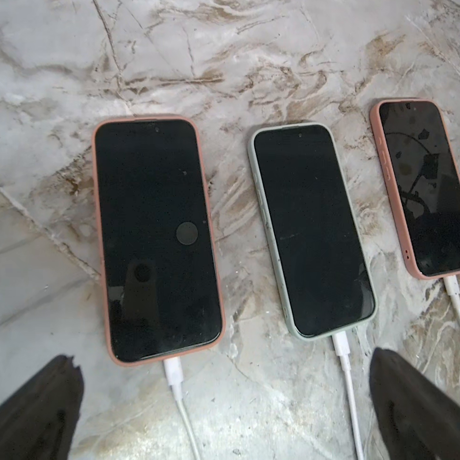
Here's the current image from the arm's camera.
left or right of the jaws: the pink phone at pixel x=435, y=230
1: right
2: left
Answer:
1
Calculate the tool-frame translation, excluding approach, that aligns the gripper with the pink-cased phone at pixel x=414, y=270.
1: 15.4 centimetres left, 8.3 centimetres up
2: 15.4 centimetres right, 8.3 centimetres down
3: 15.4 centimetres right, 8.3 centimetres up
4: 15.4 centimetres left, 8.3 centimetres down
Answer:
2
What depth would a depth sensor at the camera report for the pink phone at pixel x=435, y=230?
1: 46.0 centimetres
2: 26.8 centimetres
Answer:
2
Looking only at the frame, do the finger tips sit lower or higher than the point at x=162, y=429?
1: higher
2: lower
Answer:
1
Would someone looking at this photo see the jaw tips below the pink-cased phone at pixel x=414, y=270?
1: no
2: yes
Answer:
2
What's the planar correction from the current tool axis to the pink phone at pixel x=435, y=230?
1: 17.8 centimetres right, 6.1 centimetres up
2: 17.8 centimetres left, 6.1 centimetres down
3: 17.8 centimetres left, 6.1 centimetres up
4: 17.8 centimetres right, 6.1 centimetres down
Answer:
4
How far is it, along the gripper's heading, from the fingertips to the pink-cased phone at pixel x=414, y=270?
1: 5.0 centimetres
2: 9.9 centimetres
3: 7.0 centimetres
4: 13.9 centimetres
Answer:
4
